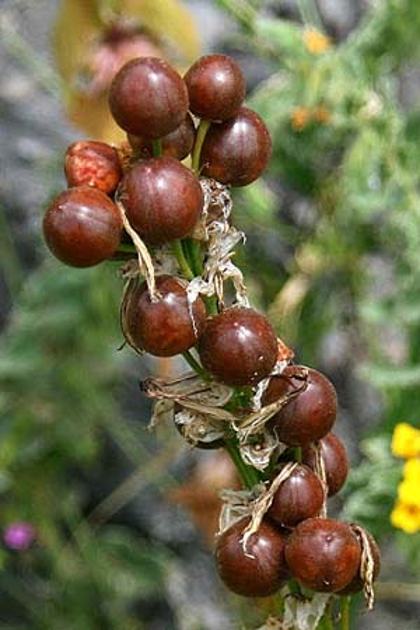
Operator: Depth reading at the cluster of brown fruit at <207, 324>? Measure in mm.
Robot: 294
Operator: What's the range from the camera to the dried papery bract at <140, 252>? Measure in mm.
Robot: 288
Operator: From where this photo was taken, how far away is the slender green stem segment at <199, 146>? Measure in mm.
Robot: 301
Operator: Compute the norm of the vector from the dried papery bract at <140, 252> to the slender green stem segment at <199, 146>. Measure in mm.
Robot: 22
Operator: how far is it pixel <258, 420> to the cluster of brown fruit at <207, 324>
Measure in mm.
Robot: 17
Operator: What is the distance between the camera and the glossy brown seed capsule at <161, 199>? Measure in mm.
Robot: 284
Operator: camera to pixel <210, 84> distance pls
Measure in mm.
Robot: 297
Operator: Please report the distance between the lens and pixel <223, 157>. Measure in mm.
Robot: 299
